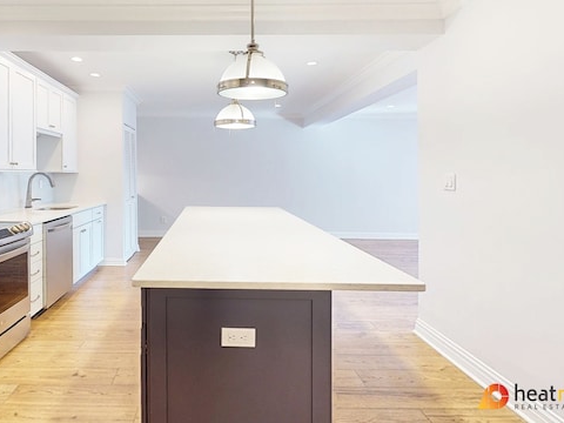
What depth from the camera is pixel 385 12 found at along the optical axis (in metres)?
2.95

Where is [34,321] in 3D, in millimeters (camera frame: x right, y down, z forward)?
(-2040, 907, 3353)

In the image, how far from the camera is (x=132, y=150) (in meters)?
6.16

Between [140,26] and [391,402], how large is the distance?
282 cm

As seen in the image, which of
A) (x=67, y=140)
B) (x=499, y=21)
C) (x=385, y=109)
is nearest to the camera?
(x=499, y=21)

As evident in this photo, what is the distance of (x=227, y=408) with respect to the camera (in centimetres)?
151

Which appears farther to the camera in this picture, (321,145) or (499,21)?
(321,145)

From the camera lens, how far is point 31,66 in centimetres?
375

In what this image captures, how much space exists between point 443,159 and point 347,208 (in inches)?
221

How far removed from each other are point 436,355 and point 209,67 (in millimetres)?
3412

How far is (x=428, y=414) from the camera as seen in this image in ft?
7.29

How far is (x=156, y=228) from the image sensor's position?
323 inches

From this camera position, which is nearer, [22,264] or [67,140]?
[22,264]

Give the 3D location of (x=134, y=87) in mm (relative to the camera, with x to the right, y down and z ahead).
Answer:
(-1950, -1637, 5473)

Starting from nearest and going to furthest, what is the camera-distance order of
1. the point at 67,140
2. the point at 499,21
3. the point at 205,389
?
1. the point at 205,389
2. the point at 499,21
3. the point at 67,140

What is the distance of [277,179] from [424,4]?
564 cm

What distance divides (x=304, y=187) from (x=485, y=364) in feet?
20.2

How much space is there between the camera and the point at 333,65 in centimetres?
451

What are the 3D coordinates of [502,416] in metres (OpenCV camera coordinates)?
(1.10, 1.03, 2.24)

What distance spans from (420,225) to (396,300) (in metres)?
1.22

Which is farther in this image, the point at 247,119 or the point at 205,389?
the point at 247,119

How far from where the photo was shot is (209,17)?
2868 millimetres

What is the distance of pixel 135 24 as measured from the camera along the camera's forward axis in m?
2.84
